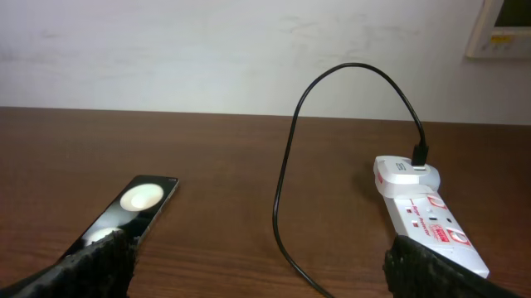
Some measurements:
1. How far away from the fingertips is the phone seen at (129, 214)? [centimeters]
30.2 centimeters
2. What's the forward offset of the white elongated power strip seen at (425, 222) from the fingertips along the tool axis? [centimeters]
17.0 centimeters
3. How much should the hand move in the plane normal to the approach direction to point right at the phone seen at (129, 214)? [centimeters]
Left: 17.1 centimeters, then down: 14.7 centimeters
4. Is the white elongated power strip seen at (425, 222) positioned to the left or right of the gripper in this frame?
Right
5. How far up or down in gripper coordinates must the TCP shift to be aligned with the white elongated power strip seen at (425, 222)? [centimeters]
Down: 13.1 centimeters
